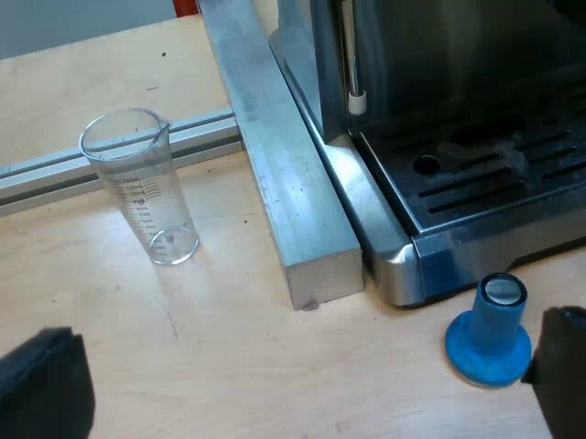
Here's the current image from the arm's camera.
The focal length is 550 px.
Ignore everything else; how wide is the blue tamper at (487, 340) (inches)? Number only.
1.8
Checking: how far is the blue tamper at (487, 340) from my camera right now (inches)? Number only.
12.6
